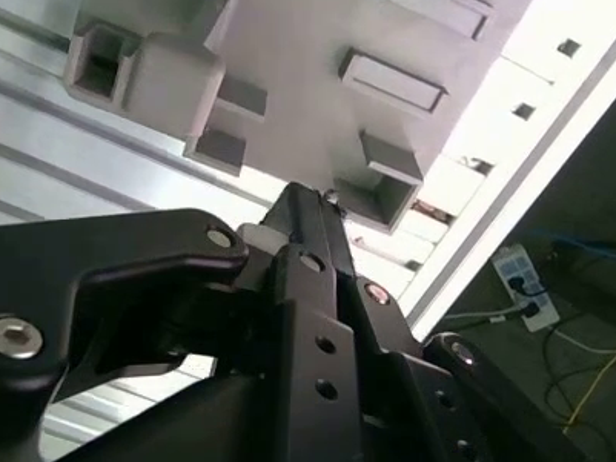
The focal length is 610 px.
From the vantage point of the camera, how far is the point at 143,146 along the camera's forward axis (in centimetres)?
36.6

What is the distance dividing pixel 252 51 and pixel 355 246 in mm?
146

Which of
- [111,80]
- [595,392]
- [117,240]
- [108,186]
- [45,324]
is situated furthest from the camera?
[595,392]

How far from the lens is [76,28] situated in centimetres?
32.5

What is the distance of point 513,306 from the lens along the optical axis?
4.686 ft

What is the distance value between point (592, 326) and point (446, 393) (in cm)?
154.7

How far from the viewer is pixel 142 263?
94 millimetres

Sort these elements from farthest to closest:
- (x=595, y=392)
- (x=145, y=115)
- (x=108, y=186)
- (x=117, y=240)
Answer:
(x=595, y=392) > (x=108, y=186) > (x=145, y=115) > (x=117, y=240)

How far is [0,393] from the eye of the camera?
0.209 ft

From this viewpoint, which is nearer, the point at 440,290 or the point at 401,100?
the point at 401,100

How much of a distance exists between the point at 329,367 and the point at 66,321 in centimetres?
3.8

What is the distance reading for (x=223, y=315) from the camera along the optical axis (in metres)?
0.109

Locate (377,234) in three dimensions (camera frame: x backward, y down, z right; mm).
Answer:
(-403, 2, 44)

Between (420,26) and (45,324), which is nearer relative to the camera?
(45,324)

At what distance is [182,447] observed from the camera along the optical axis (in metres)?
0.071

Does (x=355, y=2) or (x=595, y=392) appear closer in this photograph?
(x=355, y=2)

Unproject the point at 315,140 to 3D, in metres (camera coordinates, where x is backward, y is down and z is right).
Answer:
(-0.359, -0.053, 0.004)

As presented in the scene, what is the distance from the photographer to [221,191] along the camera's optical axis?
38.3 centimetres

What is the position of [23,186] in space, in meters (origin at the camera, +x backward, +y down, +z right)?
(-0.375, -0.029, -0.181)

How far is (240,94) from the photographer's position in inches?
12.79

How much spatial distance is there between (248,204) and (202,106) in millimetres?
185

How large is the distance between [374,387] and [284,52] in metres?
0.260

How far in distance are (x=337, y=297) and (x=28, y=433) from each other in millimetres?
71
